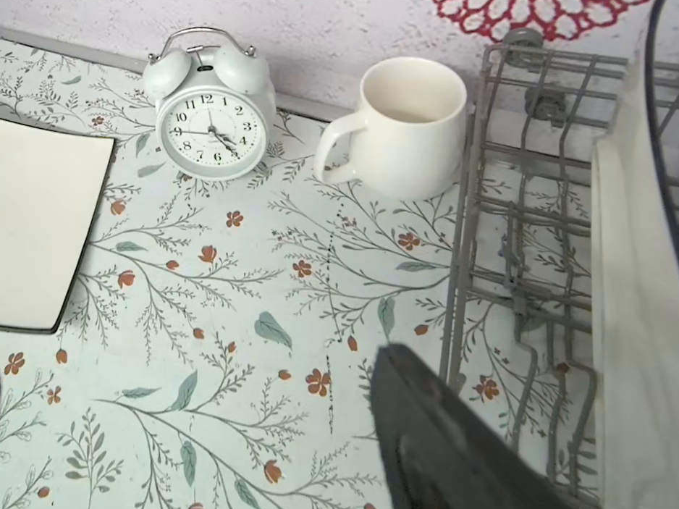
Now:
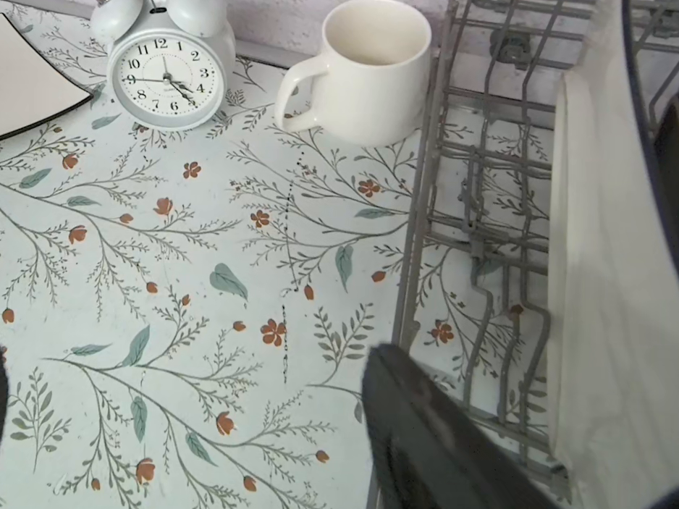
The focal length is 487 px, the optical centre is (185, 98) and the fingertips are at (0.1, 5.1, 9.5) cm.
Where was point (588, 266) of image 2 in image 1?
[625, 322]
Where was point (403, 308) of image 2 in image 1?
[447, 362]
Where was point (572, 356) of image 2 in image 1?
[614, 414]
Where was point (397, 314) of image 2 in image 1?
[441, 368]
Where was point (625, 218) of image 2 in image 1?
[656, 275]
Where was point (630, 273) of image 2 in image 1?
[667, 332]
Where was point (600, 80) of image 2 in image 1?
[631, 142]
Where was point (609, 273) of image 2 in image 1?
[645, 329]
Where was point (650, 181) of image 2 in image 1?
[672, 243]
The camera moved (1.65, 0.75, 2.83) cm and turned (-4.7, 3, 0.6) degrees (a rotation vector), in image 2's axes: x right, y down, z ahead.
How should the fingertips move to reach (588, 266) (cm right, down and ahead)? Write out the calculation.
In image 1: (625, 322)
Lens distortion: small
With the camera's turn undone = (625, 322) rotated by (4.7, -3, -0.6) degrees = (570, 263)
Disparity in x = 570 - 588 = -18 px
Pixels from centre = 570 - 185 = 385 px
Depth = (focal length · move right - pixels from centre · move ahead) / disparity = (487 · 1.65 - 385 · 2.83) / (-18) = (803.55 - 1089.55) / (-18) = -286 / (-18) = 15.9 cm
Right of the camera ≈ 13.2 cm
Down from the camera ≈ 5.1 cm
From the fingertips = (right, down, depth) - fingertips = (13.2, 5.1, 15.9) - (0.1, 5.1, 9.5) = (13.1, 0.0, 6.4) cm
Between the fingers? no
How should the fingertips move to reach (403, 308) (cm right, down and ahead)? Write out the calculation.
In image 1: (447, 362)
Lens distortion: small
With the camera's turn undone = (447, 362) rotated by (4.7, -3, -0.6) degrees = (408, 304)
Disparity in x = 408 - 403 = 5 px, too small to triangulate
Estimated depth ≈ 29.8 cm
Right of the camera ≈ 13.4 cm
Down from the camera ≈ 12.0 cm
From the fingertips = (right, down, depth) - fingertips = (13.4, 12.0, 29.8) - (0.1, 5.1, 9.5) = (13.3, 6.9, 20.3) cm
Between the fingers? no
